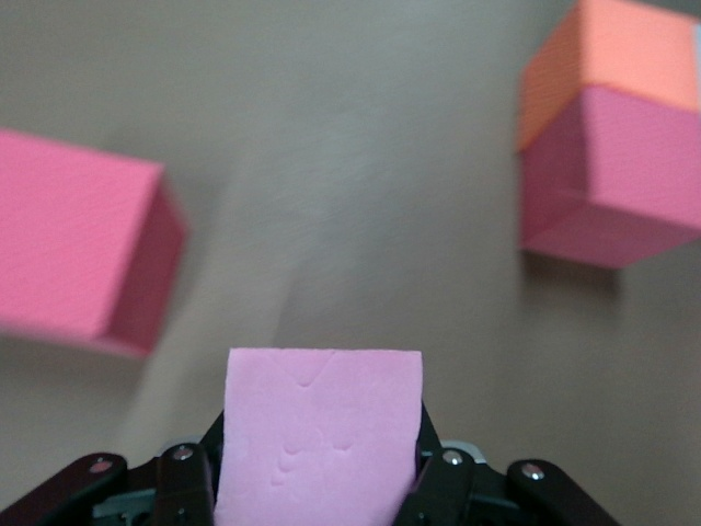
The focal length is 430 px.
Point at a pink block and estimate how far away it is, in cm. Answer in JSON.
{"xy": [611, 180], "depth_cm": 17.8}
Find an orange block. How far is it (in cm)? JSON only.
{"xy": [631, 48], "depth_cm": 20.2}
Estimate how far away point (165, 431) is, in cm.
17.5
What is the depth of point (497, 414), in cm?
20.1
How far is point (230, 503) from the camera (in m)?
0.113
